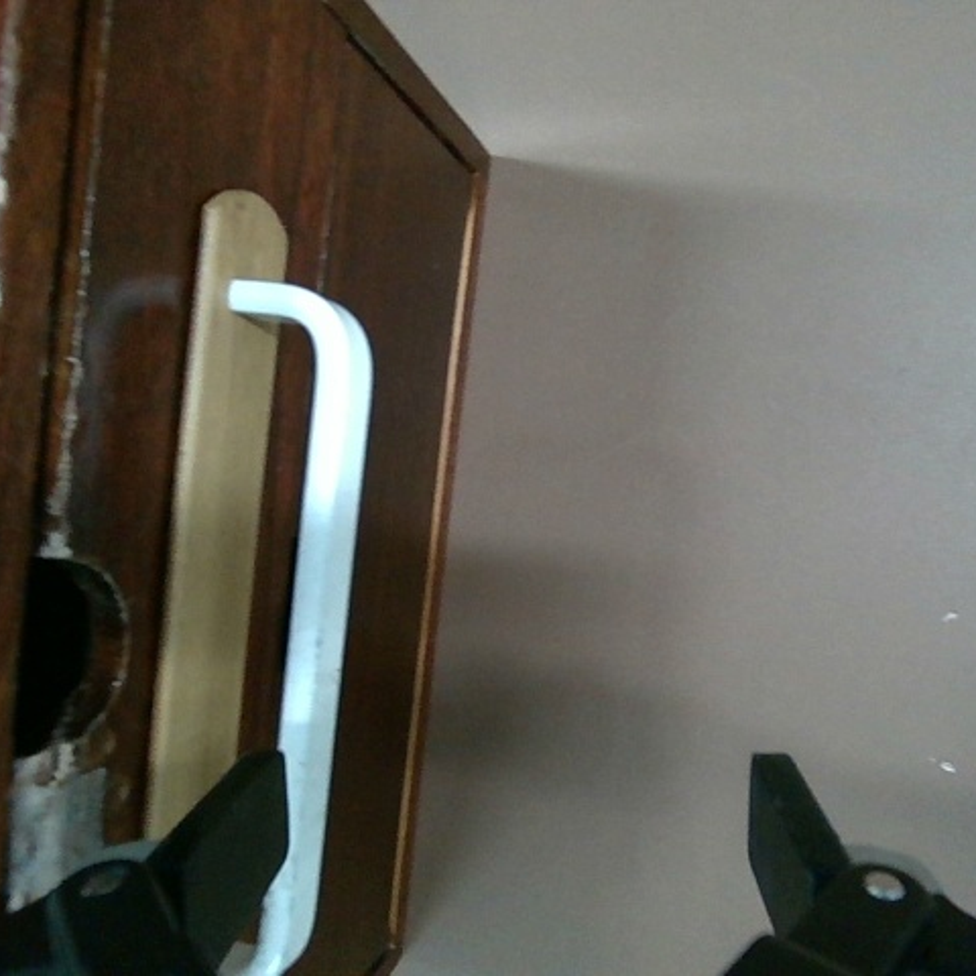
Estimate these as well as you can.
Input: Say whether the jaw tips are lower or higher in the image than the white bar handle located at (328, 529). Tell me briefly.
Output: In the image, the jaw tips appear lower than the white bar handle located at (328, 529).
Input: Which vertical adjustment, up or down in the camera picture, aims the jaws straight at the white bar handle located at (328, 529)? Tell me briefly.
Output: Move the hand up.
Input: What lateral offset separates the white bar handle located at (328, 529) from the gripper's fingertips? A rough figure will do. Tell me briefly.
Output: Roughly 4 centimeters left for the white bar handle located at (328, 529).
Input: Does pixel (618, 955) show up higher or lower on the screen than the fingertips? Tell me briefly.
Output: In the picture, pixel (618, 955) appears lower than the fingertips.
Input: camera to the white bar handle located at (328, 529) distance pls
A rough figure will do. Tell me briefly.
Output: About 17 centimeters from the camera.
